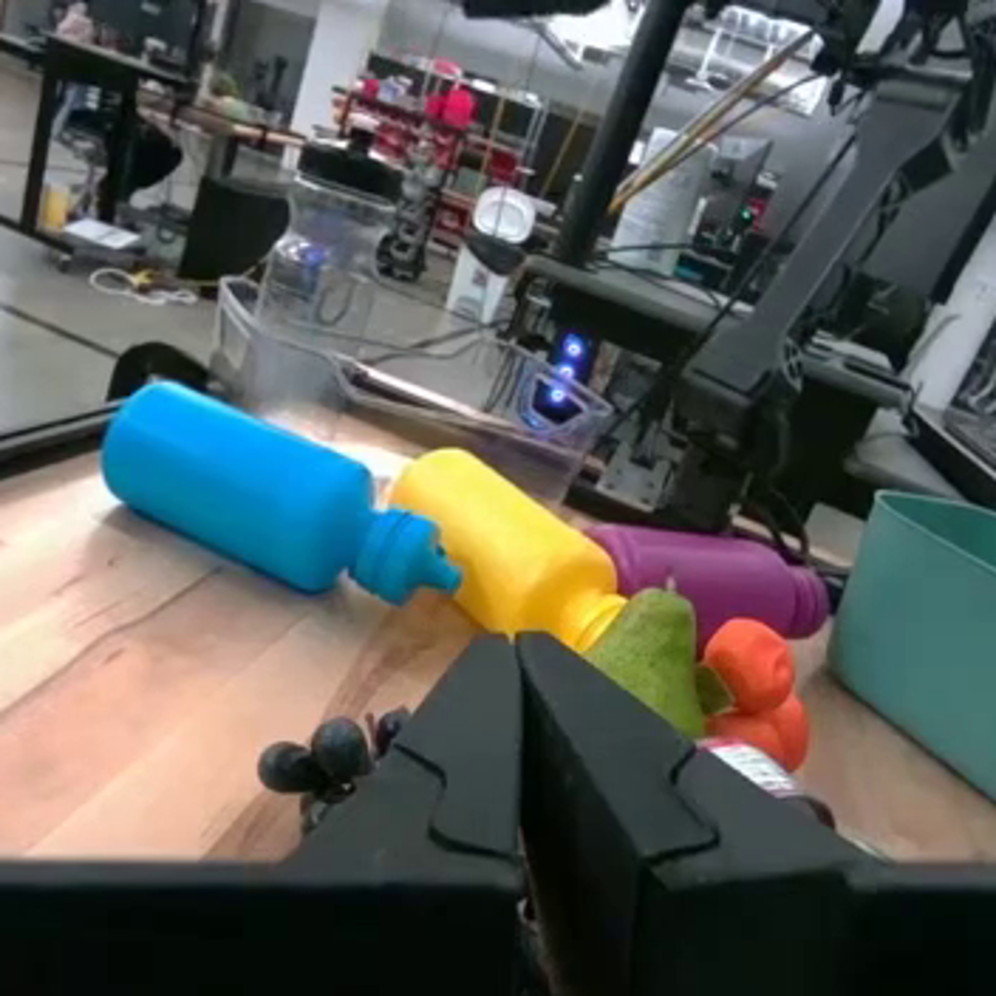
- How about the blue bottle located at (219, 473), does it exceed 4.8 cm across? Reply YES or NO.
= YES
- How far does the camera sit from the black lid? Use centimetres. A rough figure will do. Just the number.
= 60
- Please tell me how long the blue bottle located at (219, 473) is. Use centimetres. A rough figure will do. Just the number.
= 20
